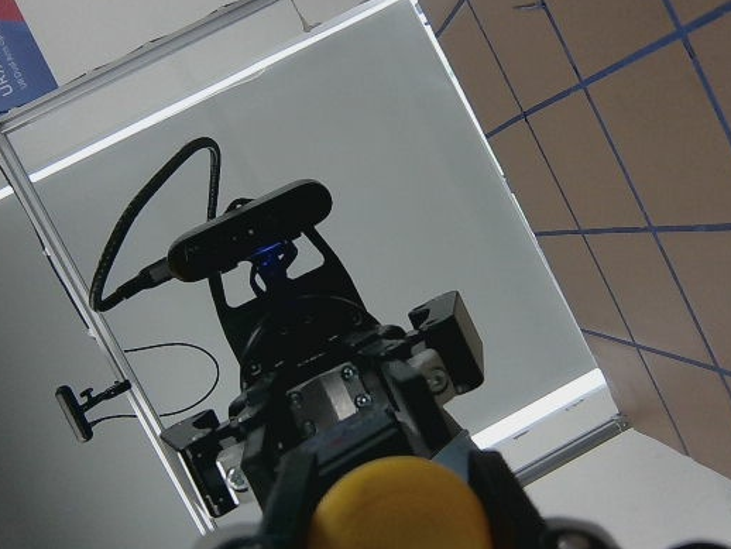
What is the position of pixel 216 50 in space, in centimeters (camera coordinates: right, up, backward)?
(-54.7, 82.5, -237.6)

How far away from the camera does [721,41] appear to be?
0.68 meters

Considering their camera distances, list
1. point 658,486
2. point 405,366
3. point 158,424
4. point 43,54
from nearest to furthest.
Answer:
point 405,366
point 158,424
point 43,54
point 658,486

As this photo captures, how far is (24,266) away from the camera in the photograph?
2.29 m

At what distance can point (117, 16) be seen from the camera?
7.586ft

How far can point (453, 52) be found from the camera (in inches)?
53.26

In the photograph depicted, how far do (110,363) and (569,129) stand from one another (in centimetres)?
100.3

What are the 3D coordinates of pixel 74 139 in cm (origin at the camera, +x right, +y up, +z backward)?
(-106.2, 49.4, -234.7)

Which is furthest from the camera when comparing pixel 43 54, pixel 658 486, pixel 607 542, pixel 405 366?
pixel 658 486

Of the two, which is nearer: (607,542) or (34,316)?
(607,542)

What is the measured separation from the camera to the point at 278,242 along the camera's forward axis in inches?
12.88

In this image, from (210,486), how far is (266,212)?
0.14 metres

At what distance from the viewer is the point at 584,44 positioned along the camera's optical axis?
0.91 meters

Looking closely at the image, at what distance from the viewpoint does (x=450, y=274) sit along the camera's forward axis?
2510 mm

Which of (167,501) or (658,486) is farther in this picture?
(658,486)

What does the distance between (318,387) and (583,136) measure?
2.954 feet

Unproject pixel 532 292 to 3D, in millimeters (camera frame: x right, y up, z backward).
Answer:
(639, -70, -2539)

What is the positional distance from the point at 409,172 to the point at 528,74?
1.38 m

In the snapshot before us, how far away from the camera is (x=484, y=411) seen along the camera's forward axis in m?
2.56

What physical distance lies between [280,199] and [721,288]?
2.560ft

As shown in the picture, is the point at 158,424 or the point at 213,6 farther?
the point at 213,6

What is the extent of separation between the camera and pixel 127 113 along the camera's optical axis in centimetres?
235.9

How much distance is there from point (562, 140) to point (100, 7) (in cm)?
190.1
